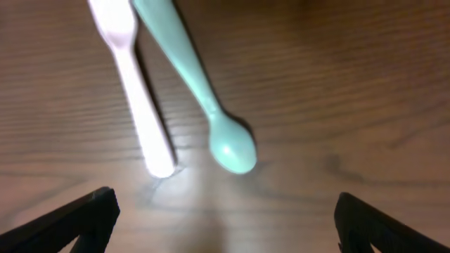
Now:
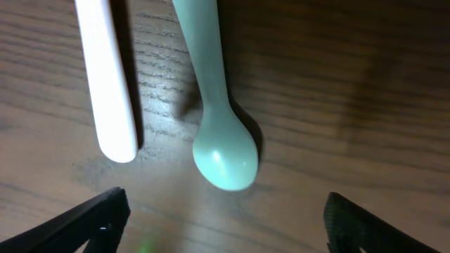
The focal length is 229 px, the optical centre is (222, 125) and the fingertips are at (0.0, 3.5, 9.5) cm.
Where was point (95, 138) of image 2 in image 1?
[146, 167]
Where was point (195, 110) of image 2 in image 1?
[204, 124]
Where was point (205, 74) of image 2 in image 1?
[203, 98]
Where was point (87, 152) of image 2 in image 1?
[142, 180]
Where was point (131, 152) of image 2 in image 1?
[171, 167]
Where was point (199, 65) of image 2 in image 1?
[197, 94]
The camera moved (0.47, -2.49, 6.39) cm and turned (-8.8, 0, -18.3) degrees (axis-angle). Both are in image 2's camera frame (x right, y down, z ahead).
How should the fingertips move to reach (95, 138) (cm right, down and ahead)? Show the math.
Same point in image 1: (146, 167)
Lens distortion: small
Without the rotation = (146, 167) rotated by (8.8, 0, 18.3) degrees = (143, 106)
Shift in x = 143 - 95 = 48 px
Pixels from centre = 143 - 222 = -79 px
Depth = (focal length · move right - pixels from centre · move ahead) / shift = (229 · 0.47 - (-79) · 6.39) / 48 = (107.63 - (-504.81)) / 48 = 612.44 / 48 = 12.8 cm
Right of the camera = (x - centre x) · depth / focal length = (95 - 222) · 12.8 / 229 = -7.1 cm
Down from the camera = (y - centre y) · depth / focal length = (138 - 125) · 12.8 / 229 = 0.7 cm
Offset = (right, down, depth) - fingertips = (-7.1, 0.7, 12.8) - (0.0, 3.5, 9.5) = (-7.1, -2.8, 3.3) cm
If I closed now, would that point be between the fingertips? no
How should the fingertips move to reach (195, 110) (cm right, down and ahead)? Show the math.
Same point in image 1: (204, 124)
Lens distortion: small
Without the rotation = (204, 124) rotated by (8.8, 0, 18.3) degrees = (211, 83)
Shift in y = 83 - 110 = -27 px
Pixels from centre = 83 - 125 = -42 px
Depth = (focal length · move down - pixels from centre · move ahead) / shift = (229 · (-2.49) - (-42) · 6.39) / (-27) = (-570.21 - (-268.38)) / (-27) = -301.83 / (-27) = 11.2 cm
Right of the camera = (x - centre x) · depth / focal length = (195 - 222) · 11.2 / 229 = -1.3 cm
Down from the camera = (y - centre y) · depth / focal length = (110 - 125) · 11.2 / 229 = -0.7 cm
Offset = (right, down, depth) - fingertips = (-1.3, -0.7, 11.2) - (0.0, 3.5, 9.5) = (-1.3, -4.2, 1.7) cm
If I closed now, would that point be between the fingertips? no
